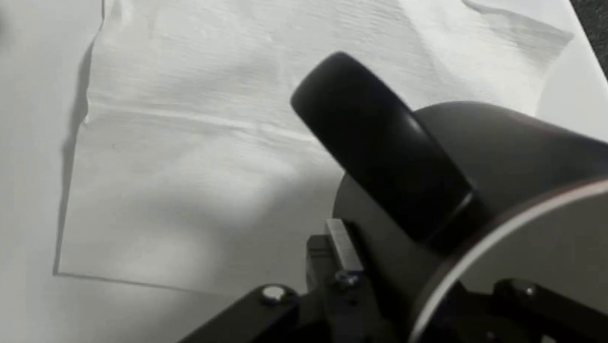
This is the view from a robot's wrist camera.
Using depth, how far is the white paper towel at (204,73) from the spot at pixel (89,173), in centimeters?
Approximately 6.6 cm
Distance of the spot at pixel (493,69) relative to the spot at pixel (549,81), in centimeters?
Approximately 2.9 cm
How distant is the spot at pixel (297,258) from the spot at pixel (104,323), in centimeters?
Approximately 10.0 cm
Which one is deeper in the image, the spot at pixel (492,219) or the white paper towel at (204,73)?
The white paper towel at (204,73)
If I'm looking through this camera, how far away is the spot at pixel (503,1), in centimeters?
Approximately 22.8 cm
How far is the spot at pixel (549,81) from me, looking through this camera, in centimeters?
Approximately 24.3 cm
Tell me the distance from the viewpoint to the spot at pixel (104,323). Answer in centimeters.
Approximately 24.0 cm
